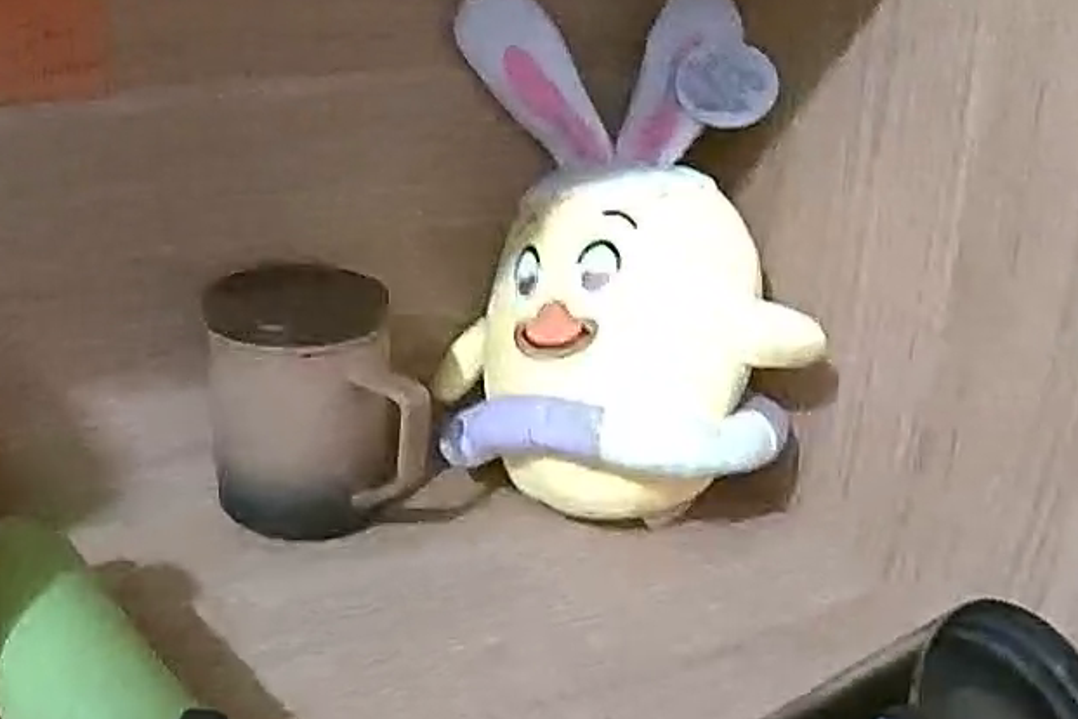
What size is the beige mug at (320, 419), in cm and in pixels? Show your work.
Physical size: about 13.5 cm
Edges: (309, 264), (330, 538)
Apparent size = sqrt((330 - 309)^2 + (538 - 264)^2) = 275 px
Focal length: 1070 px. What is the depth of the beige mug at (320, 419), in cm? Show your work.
Distance from the camera = focal length * physical size / apparent size = 1070 * 13.5 / 275 = 52.5 cm
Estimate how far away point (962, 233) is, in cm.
43.8
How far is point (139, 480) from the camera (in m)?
0.54
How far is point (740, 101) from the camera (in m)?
0.52
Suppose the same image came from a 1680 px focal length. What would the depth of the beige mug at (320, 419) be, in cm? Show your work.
Distance from the camera = focal length * physical size / apparent size = 1680 * 13.5 / 275 = 82.5 cm
